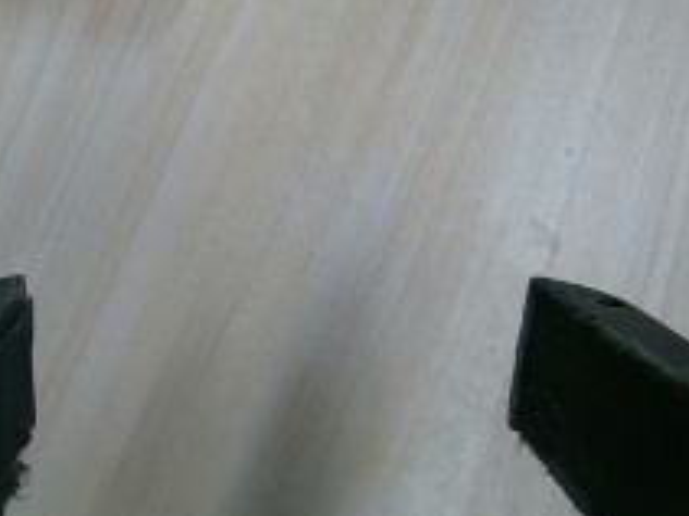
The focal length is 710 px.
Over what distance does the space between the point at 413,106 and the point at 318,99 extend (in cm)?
2.1

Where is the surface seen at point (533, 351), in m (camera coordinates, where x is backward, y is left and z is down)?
(-0.101, -0.025, 0.013)

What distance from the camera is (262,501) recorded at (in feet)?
0.46

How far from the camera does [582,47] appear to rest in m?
0.17

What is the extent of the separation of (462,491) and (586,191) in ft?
0.23

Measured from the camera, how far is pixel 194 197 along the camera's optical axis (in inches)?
5.83

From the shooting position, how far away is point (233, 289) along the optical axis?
0.15m

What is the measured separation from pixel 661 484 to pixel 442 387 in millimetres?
71

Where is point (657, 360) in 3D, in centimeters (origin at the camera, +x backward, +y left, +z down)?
(-8.2, -3.3, 1.1)

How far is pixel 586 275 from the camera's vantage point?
161mm

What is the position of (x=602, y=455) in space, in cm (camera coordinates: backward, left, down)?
(-8.9, -3.0, 2.3)

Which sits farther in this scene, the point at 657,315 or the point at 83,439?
the point at 657,315

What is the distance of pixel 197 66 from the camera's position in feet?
0.51

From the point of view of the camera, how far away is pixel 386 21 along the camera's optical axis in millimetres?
165

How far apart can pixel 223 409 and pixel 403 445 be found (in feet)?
0.12

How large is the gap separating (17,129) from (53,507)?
0.08 m

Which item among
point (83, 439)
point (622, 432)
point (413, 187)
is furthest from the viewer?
point (413, 187)

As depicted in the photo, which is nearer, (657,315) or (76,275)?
(76,275)

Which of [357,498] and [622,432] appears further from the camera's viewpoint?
[357,498]

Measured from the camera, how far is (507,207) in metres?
0.16

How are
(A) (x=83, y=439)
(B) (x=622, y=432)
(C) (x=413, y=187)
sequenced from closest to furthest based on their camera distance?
1. (B) (x=622, y=432)
2. (A) (x=83, y=439)
3. (C) (x=413, y=187)

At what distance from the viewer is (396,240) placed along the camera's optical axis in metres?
0.15

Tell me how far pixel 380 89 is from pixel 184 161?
0.05 metres
